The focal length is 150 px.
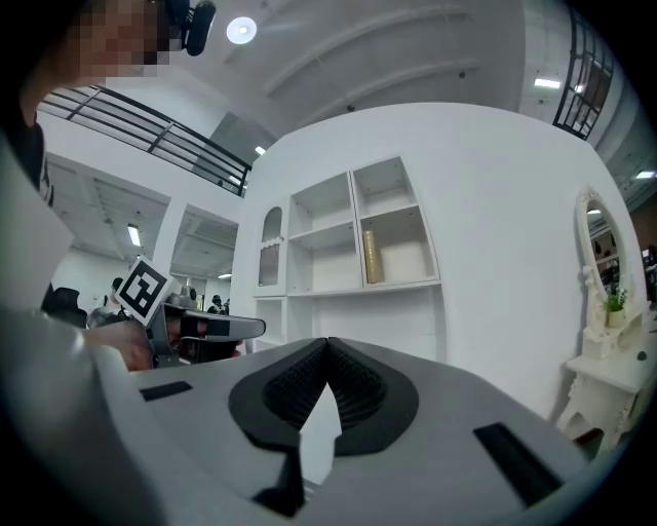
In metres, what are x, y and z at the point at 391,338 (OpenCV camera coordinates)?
(0.338, 0.409, 0.740)

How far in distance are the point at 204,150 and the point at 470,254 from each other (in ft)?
11.366

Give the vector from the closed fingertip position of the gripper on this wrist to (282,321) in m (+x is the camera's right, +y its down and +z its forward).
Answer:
(-0.227, 0.256, 0.653)

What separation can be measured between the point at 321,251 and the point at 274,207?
0.452 metres

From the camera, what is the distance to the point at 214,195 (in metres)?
1.789

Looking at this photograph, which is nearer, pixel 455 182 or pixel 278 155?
pixel 455 182

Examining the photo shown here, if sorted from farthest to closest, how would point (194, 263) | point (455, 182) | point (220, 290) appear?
point (220, 290) > point (194, 263) > point (455, 182)

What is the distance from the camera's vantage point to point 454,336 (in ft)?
1.743

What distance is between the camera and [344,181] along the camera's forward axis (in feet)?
2.793

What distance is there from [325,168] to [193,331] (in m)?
1.432

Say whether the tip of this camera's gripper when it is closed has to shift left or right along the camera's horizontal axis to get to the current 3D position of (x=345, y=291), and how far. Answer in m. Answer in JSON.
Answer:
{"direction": "right", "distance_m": 0.081}

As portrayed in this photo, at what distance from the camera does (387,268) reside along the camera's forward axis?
0.811 m

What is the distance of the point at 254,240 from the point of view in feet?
5.485

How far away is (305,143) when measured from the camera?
1.608m

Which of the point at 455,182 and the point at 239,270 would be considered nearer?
the point at 455,182

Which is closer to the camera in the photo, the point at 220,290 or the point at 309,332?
the point at 309,332

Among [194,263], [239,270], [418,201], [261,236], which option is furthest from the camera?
[194,263]

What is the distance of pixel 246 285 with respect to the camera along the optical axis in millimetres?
1565

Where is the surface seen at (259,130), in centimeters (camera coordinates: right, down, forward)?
(-160.7, -306.1, 282.0)

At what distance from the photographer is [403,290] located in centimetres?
76.4

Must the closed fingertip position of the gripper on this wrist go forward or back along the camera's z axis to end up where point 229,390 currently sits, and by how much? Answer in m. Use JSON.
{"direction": "back", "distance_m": 0.064}

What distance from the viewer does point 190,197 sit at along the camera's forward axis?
59.19 inches

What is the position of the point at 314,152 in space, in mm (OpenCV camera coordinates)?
(-138, -1141, 1425)

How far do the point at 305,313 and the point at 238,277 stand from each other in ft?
4.113

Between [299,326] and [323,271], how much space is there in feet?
1.221

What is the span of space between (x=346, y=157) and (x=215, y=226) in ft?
7.412

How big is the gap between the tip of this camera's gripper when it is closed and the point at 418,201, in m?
0.662
